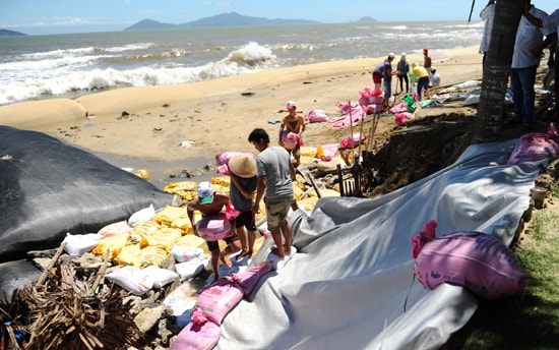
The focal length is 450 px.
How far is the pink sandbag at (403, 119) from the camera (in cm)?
849.2
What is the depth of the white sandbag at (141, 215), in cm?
587.7
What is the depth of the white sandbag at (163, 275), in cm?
471.1
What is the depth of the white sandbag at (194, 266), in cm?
489.8
